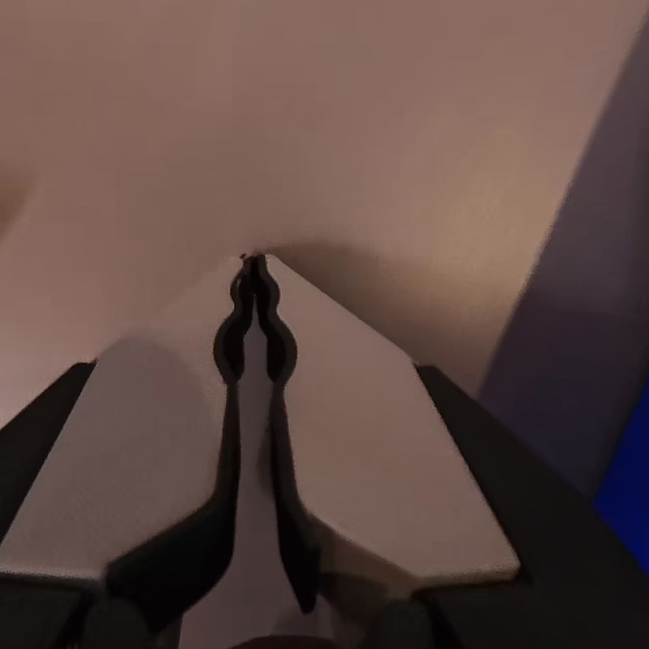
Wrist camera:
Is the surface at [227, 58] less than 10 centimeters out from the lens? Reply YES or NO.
NO

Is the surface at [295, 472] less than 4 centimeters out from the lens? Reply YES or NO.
NO

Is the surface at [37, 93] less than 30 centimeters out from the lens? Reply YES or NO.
YES

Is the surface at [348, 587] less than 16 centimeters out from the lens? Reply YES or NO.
YES

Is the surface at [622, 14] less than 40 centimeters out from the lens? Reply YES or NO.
YES

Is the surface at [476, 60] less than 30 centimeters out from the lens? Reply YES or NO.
YES

